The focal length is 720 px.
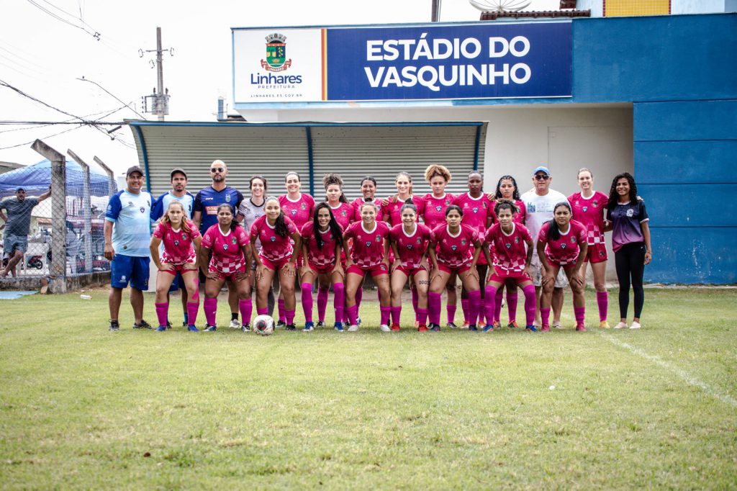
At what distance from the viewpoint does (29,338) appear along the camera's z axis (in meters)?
8.02

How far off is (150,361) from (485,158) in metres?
12.2

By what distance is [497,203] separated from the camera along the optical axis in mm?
9578

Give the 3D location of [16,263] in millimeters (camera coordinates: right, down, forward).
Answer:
(-7539, 394, 15484)

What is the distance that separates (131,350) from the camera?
7.14m

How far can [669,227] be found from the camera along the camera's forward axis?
15.9m

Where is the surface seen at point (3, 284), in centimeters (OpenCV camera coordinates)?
(-761, 80, 1507)

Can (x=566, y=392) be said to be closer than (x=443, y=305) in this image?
Yes

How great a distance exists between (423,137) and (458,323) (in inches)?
219

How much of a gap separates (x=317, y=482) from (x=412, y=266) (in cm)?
603

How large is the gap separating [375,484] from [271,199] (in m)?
5.96

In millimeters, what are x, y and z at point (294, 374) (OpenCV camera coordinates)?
(-602, 1048, 5891)

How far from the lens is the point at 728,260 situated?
620 inches

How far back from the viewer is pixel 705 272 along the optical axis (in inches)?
622

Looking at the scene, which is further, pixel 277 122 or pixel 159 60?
pixel 159 60

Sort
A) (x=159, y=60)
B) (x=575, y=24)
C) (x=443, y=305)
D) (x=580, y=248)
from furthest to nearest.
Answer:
(x=159, y=60) → (x=575, y=24) → (x=443, y=305) → (x=580, y=248)

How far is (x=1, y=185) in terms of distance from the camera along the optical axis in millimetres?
22516

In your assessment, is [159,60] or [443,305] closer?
[443,305]

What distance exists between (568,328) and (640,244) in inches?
55.1

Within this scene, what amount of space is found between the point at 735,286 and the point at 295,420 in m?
14.0

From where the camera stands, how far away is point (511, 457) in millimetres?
3779

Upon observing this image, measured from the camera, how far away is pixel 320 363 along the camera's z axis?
6.39 metres

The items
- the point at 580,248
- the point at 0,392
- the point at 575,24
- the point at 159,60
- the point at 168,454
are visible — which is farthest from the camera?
the point at 159,60
